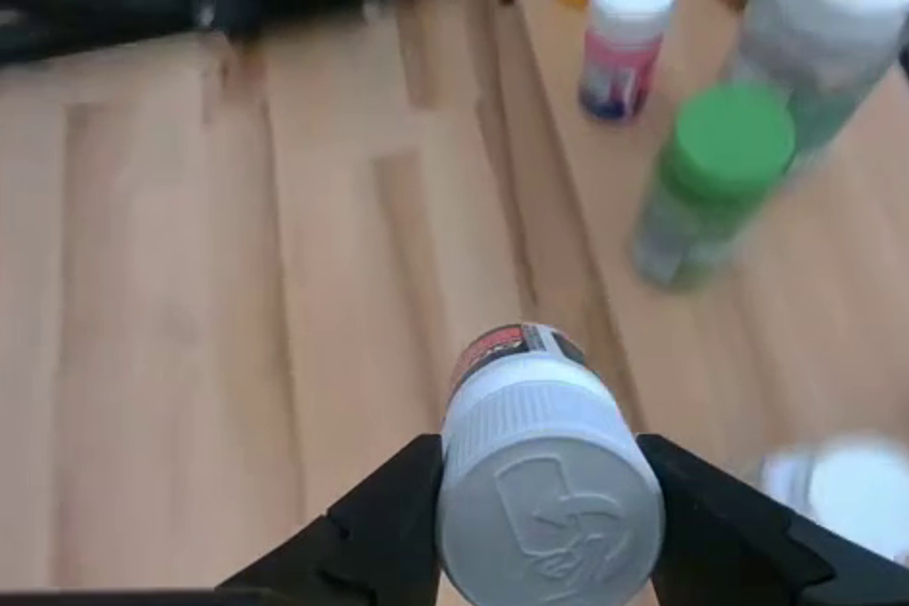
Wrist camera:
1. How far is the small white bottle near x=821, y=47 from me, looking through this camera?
9.3 in
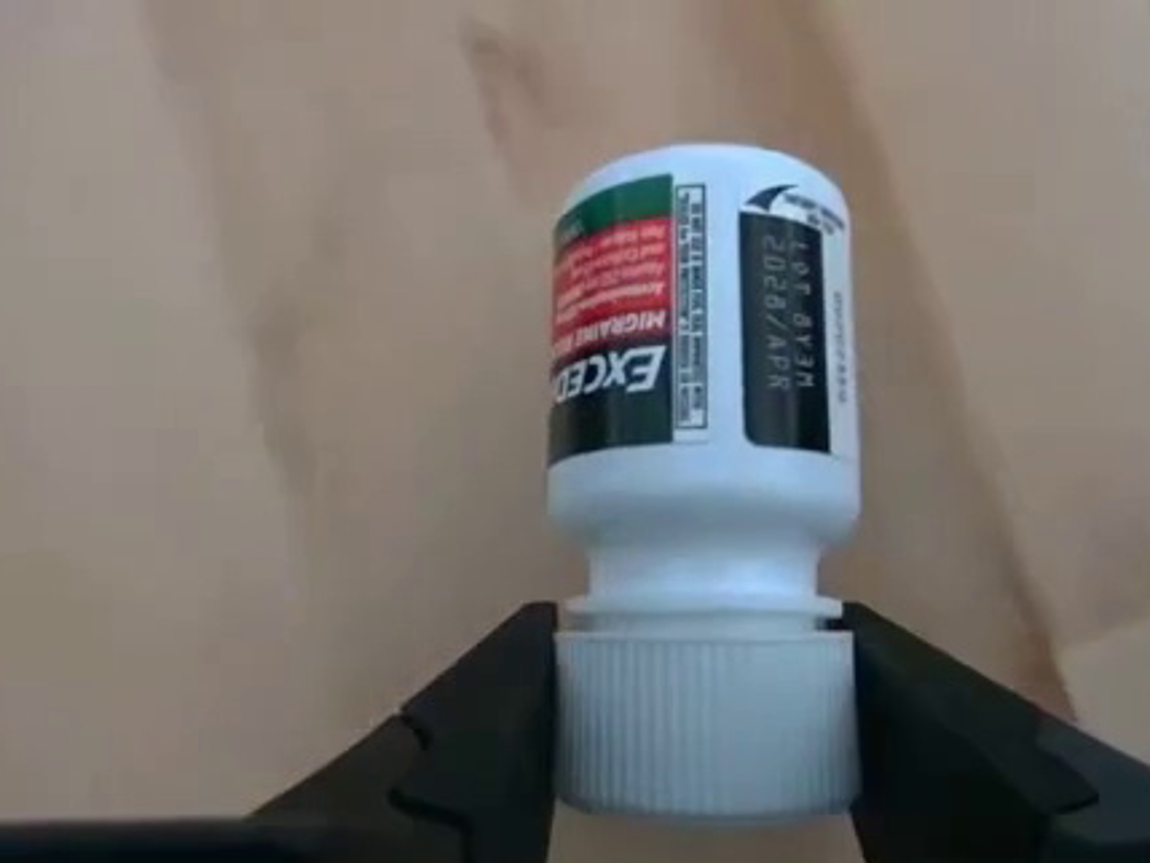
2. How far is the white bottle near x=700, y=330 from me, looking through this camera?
3.4 in
